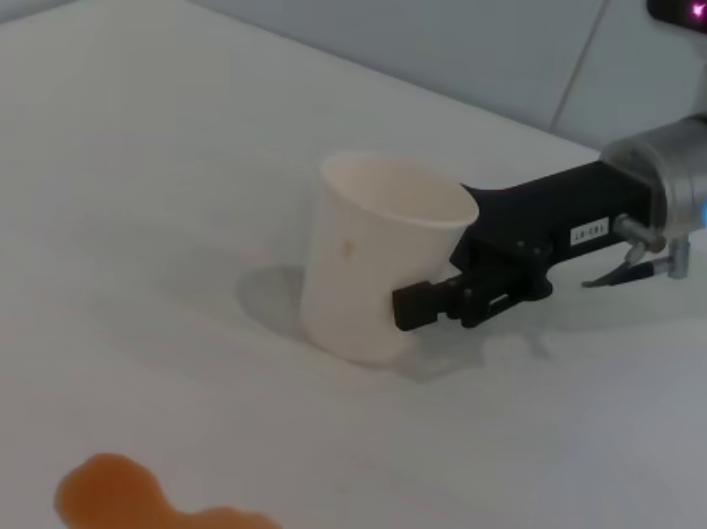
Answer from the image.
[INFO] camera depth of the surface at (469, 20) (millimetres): 844
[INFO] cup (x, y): (371, 262)
